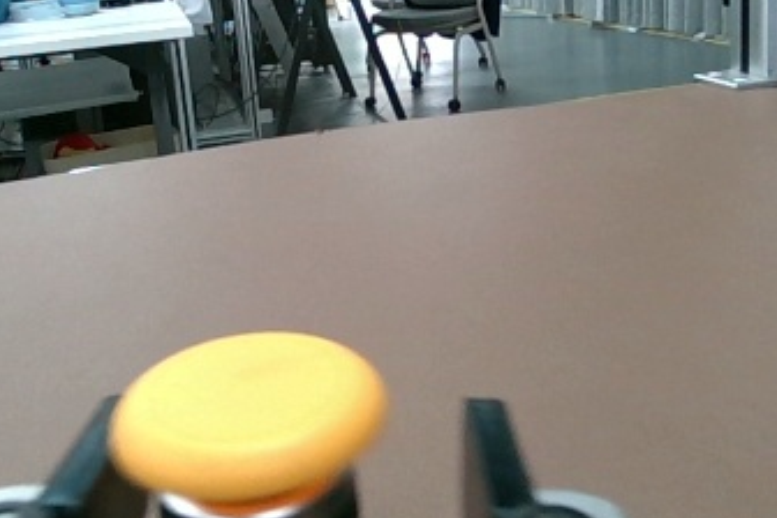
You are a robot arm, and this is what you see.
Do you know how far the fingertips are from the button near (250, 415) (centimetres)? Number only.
5.6
